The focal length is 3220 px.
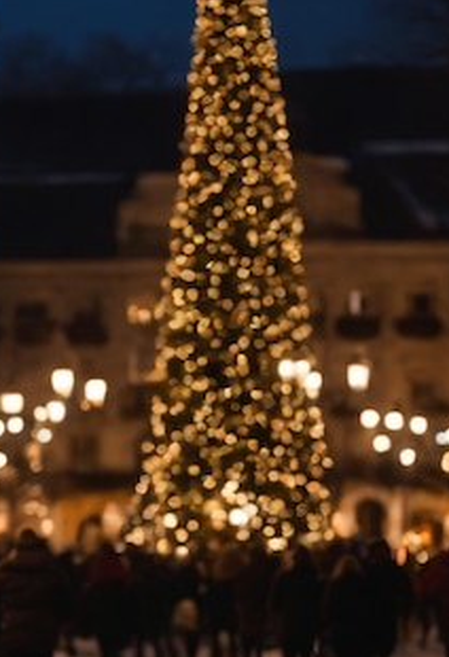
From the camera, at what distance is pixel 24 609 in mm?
25061

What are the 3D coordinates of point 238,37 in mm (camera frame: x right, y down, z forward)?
(212, -4458, 49240)

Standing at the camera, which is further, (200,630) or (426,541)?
(426,541)

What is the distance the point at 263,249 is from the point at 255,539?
4.46 meters

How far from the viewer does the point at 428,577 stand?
30.5m

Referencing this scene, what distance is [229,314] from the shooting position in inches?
1941

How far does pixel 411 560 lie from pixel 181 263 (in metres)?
5.74

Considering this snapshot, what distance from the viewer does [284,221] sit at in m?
49.5

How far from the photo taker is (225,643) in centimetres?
4988

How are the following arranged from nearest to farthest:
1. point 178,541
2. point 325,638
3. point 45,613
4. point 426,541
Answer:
point 45,613 → point 325,638 → point 178,541 → point 426,541

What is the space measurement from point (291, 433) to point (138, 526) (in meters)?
2.72

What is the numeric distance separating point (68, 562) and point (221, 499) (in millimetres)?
2494

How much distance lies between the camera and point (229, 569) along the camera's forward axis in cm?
4089

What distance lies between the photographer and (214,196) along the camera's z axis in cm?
4939

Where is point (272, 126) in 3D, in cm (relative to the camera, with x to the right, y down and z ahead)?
(73, -310, 4935)

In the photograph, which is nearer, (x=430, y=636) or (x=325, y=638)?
(x=325, y=638)

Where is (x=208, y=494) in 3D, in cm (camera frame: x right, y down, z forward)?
(-24, 250, 4862)

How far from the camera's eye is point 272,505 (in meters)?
48.7

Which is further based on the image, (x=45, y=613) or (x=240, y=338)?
(x=240, y=338)

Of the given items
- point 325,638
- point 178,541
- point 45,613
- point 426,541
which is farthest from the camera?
point 426,541

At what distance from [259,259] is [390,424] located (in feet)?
19.9

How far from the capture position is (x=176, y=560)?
158 ft

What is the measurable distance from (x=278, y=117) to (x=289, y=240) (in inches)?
74.7
